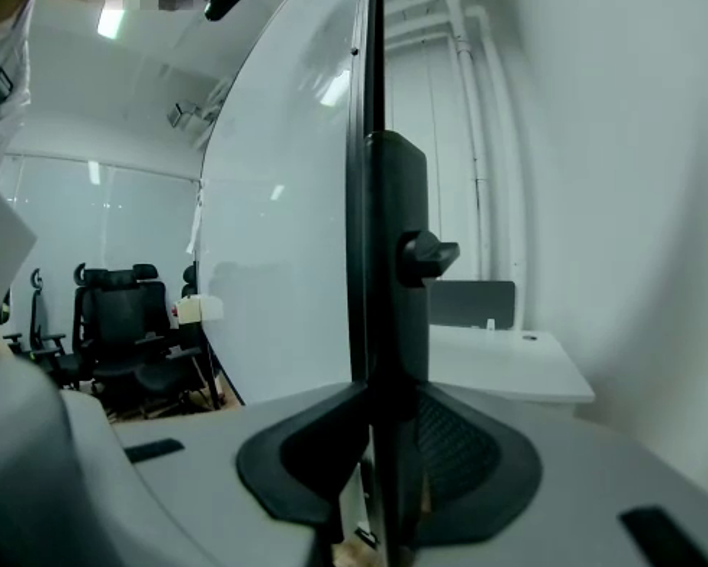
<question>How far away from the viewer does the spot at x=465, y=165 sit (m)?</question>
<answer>about 1.155 meters</answer>
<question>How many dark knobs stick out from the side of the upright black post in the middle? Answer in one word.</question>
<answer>One</answer>
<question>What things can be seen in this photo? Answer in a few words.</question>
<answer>Office chairs, whiteboard, desk, pipes, ceiling lights</answer>
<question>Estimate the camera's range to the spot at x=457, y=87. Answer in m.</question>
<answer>about 1.118 meters</answer>
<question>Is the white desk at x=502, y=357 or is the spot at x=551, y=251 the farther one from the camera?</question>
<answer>the spot at x=551, y=251</answer>
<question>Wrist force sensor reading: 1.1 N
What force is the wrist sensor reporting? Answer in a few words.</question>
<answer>1.1 N</answer>
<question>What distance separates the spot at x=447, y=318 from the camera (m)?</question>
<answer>about 1.141 meters</answer>
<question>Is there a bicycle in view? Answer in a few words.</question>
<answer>No, there isn't.</answer>
